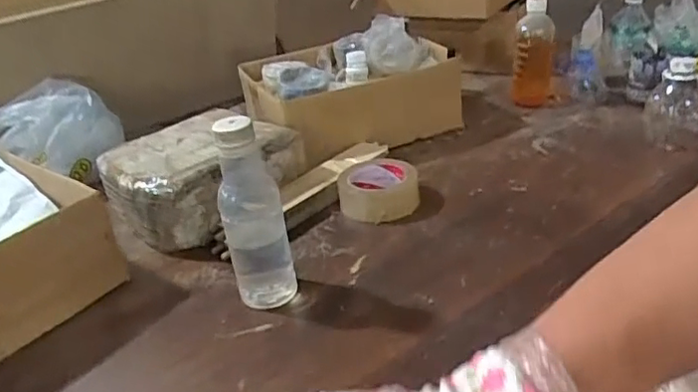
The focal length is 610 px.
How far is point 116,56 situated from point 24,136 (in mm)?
245

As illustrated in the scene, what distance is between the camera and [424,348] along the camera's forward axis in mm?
581

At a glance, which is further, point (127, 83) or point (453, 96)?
point (127, 83)

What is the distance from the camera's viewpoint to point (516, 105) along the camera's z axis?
3.415 feet

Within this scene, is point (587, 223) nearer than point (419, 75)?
Yes

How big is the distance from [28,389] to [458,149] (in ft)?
2.154

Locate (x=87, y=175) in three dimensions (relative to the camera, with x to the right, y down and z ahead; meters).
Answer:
(-0.401, -0.031, 0.927)

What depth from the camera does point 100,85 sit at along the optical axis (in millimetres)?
1117

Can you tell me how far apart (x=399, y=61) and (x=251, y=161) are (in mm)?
439

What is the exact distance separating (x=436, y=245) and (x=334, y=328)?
179 millimetres

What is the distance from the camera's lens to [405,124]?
98.9 cm

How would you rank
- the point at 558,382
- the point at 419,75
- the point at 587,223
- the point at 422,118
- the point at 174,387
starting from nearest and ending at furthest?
the point at 558,382
the point at 174,387
the point at 587,223
the point at 419,75
the point at 422,118

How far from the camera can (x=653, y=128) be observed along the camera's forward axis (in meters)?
0.868

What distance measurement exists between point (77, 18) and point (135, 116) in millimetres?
235

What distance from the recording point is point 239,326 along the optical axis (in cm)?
64.0

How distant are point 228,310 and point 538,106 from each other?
65.3 centimetres

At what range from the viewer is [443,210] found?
2.614 ft

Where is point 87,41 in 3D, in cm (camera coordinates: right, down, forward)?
(-44.4, -26.2, 102.5)

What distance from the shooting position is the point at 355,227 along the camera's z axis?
787 millimetres

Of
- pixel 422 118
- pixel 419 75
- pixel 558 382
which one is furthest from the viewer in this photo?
pixel 422 118

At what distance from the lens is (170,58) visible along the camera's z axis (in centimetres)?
112.7

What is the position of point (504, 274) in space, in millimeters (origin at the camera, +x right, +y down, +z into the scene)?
(172, 86, 671)

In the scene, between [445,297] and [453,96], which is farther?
[453,96]
